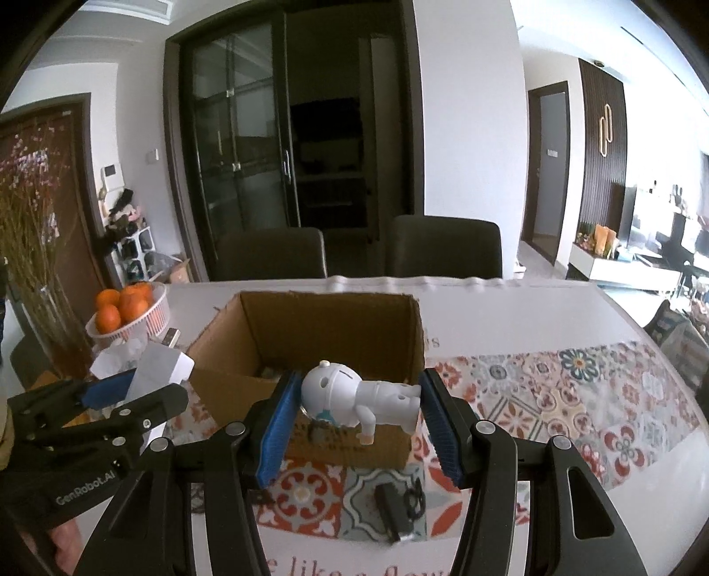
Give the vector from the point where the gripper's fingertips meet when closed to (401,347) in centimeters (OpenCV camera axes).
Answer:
(5.5, 1.9, 22.3)

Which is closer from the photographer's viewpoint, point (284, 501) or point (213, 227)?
point (284, 501)

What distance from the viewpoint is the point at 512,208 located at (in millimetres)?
1316

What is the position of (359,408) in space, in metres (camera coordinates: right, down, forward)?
(0.000, 0.039, 0.098)

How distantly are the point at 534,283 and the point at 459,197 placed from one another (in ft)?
2.822

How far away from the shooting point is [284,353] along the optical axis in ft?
1.272

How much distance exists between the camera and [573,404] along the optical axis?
306mm

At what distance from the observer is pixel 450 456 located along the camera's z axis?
0.069 m

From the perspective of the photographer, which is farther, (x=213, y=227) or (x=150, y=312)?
(x=213, y=227)

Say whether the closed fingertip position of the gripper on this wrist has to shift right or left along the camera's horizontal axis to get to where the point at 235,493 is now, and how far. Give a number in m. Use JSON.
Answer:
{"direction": "left", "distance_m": 0.029}

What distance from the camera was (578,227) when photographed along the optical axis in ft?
6.408

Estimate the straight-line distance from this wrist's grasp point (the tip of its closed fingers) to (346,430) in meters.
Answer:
0.125

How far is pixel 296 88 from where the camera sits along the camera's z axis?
3.919 feet

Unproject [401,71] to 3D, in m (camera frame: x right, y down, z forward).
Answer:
(0.246, -1.338, 1.124)

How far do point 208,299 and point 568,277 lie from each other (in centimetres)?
297.0

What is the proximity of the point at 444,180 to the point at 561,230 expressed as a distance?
1.965 metres

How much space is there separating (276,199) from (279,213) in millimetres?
92

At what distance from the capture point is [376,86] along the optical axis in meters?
1.204

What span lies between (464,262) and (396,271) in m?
0.219

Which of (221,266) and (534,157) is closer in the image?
(221,266)

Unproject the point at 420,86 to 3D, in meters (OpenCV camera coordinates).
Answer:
(0.310, -1.091, 1.016)

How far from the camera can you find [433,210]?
1375 mm

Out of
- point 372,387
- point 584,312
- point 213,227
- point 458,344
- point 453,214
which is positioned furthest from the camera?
point 213,227

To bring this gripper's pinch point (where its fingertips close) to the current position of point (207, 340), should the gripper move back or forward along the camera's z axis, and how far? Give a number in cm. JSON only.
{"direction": "forward", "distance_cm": 14.4}

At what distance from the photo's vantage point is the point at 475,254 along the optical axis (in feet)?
2.611

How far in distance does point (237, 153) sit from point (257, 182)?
0.786ft

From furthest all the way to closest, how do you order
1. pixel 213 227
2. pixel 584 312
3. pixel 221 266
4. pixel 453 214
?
pixel 213 227 → pixel 453 214 → pixel 221 266 → pixel 584 312
